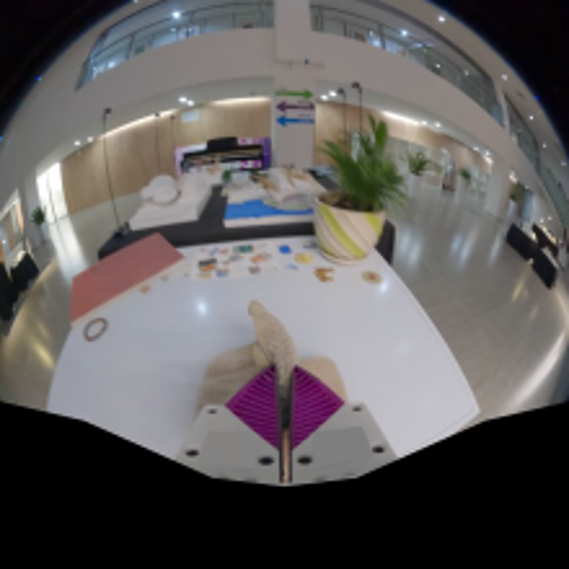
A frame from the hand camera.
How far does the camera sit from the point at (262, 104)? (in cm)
Around 405.7 centimetres.
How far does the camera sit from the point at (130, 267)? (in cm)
Around 52.7 centimetres.
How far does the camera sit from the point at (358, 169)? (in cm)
Around 41.2 centimetres.
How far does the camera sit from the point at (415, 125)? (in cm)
Around 424.9 centimetres.
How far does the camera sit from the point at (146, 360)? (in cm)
Around 32.1 centimetres.
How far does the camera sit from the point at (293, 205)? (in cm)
Around 81.3 centimetres.
